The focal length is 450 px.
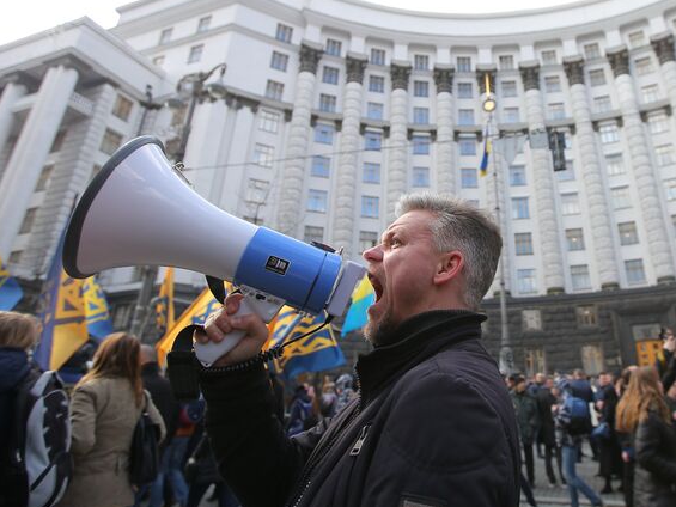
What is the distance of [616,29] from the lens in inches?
1167

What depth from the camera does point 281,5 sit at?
108 ft

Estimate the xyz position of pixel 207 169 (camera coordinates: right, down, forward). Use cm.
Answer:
(-757, -501, 2732)

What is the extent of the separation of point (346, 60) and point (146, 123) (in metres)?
14.3

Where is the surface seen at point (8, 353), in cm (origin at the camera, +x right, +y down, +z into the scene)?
(-189, 57, 284)

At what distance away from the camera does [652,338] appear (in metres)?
21.8

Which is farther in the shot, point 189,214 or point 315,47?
point 315,47

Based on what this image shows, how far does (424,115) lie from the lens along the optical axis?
105ft

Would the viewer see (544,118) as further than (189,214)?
Yes

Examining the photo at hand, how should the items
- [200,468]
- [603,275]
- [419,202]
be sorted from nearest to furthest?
1. [419,202]
2. [200,468]
3. [603,275]

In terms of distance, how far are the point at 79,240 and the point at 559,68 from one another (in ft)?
119

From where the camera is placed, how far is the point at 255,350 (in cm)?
169

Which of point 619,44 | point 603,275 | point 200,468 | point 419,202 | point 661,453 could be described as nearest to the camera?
point 419,202

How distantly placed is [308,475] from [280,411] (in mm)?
3578

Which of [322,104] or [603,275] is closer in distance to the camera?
[603,275]

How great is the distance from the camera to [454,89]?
106ft

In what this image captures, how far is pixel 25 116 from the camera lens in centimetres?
2817

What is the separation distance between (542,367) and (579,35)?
2400 centimetres

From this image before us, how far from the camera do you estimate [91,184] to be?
1.70 m

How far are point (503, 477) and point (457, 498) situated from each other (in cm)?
12

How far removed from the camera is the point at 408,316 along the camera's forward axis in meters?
1.53

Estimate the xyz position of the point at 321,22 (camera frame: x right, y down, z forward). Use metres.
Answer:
(-1.16, -17.26, 33.26)

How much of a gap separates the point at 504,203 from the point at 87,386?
2782cm
